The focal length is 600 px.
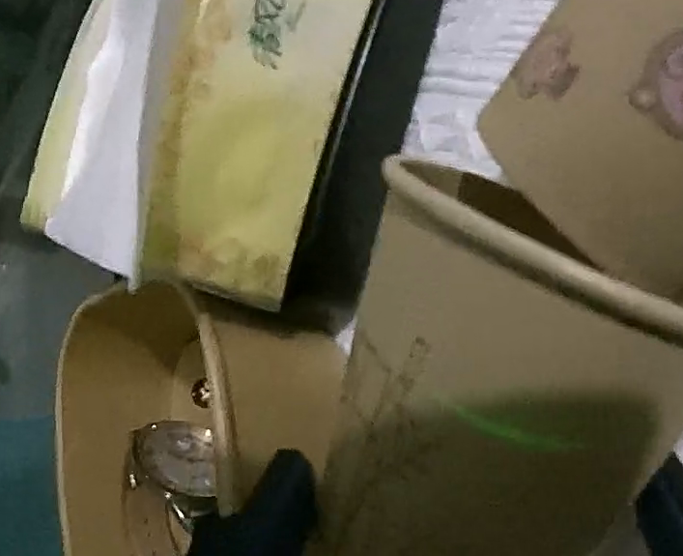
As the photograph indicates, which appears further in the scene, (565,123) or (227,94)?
(227,94)

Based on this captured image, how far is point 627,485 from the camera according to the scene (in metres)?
0.081

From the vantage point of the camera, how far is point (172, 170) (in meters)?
0.124

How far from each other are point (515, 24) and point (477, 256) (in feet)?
0.379

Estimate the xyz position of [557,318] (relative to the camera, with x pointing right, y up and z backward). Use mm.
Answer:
(26, -5, -69)

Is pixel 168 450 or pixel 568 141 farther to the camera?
pixel 168 450

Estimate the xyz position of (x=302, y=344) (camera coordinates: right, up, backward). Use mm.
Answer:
(-11, -19, -171)

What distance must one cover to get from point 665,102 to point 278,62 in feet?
0.285

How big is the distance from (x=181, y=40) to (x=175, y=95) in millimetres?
12

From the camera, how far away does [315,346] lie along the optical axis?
0.175 meters

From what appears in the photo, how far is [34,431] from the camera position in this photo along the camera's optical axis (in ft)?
0.692

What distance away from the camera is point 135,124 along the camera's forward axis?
0.119 meters

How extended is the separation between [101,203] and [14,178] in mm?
585

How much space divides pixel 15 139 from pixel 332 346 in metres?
0.630

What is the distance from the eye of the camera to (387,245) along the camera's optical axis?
3.46 inches

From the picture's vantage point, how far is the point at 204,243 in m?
0.131

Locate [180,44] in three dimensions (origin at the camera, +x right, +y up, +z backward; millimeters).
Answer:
(-37, 50, -120)

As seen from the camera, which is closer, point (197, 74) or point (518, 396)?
point (518, 396)

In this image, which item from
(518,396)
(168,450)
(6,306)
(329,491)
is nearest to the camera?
(518,396)

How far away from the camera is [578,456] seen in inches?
2.99

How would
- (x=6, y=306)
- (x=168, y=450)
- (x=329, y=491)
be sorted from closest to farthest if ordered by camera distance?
(x=329, y=491) < (x=168, y=450) < (x=6, y=306)

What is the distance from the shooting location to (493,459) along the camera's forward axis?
0.079m
